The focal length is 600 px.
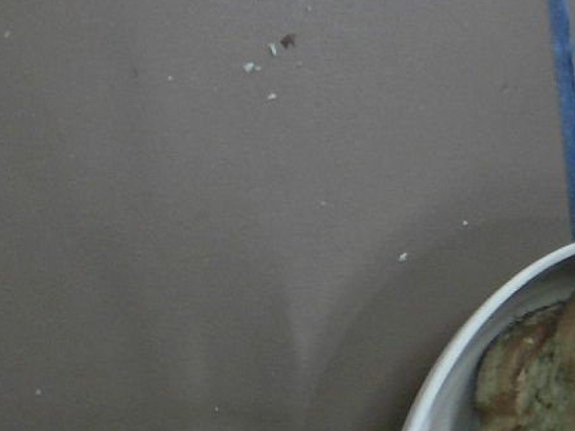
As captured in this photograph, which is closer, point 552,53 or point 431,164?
point 431,164

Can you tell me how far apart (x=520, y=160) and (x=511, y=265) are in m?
0.038

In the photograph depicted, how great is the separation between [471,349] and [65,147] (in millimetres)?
130

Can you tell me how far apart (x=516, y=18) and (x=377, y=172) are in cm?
8.5

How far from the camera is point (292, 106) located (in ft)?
0.612

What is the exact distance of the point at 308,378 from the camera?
176 millimetres

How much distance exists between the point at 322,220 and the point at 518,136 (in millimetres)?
82

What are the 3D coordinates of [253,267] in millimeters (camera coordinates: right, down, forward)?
(-10, 15, 176)

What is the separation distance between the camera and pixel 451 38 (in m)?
0.208

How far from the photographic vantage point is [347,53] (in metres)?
0.195

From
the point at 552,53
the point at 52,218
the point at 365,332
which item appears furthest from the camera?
the point at 552,53

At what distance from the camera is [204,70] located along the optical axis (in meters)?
0.179

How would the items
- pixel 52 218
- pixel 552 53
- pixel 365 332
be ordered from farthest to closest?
pixel 552 53 → pixel 365 332 → pixel 52 218

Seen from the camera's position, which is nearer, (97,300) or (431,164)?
(97,300)

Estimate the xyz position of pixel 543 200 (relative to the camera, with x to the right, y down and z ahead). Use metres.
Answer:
(0.091, -0.005, 0.211)

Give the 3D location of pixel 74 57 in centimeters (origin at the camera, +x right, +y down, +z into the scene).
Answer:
(-5.9, -4.4, 16.8)

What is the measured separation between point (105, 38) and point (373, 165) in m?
0.089

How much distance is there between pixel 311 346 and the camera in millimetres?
178

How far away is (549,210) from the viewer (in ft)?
0.694

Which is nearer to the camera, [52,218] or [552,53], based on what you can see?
[52,218]

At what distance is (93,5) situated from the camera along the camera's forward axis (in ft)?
0.564

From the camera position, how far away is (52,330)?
15.8 cm

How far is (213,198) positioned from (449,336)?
88mm
